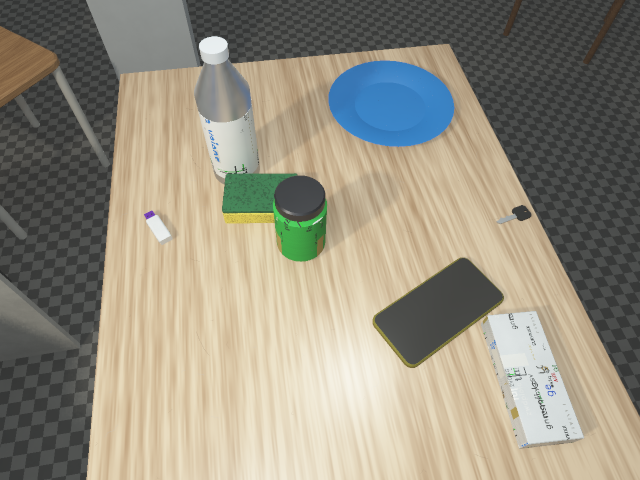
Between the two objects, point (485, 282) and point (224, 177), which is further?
point (224, 177)

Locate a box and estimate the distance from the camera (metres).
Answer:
[530, 381], 0.491 metres

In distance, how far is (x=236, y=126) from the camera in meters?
0.567

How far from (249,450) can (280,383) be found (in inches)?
2.85

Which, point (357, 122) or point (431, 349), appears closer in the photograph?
point (431, 349)

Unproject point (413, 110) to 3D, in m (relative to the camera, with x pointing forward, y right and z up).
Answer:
(0.739, 0.145, 0.201)

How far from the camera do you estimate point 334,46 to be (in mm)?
2188

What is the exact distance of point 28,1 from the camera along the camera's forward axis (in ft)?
7.662

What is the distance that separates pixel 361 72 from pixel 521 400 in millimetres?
542

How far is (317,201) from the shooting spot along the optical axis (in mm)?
518

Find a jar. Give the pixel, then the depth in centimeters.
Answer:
(300, 217), 51.2 centimeters

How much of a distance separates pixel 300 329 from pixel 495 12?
236.8 cm

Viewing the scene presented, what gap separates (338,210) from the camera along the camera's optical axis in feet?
2.091

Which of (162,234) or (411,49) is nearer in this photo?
(162,234)

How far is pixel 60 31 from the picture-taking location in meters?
2.210

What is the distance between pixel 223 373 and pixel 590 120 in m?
1.988

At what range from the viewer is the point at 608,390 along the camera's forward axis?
1.685ft

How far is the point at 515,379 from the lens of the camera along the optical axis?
49.2 cm

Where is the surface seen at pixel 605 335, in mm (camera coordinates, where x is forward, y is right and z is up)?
(1447, 868, -290)
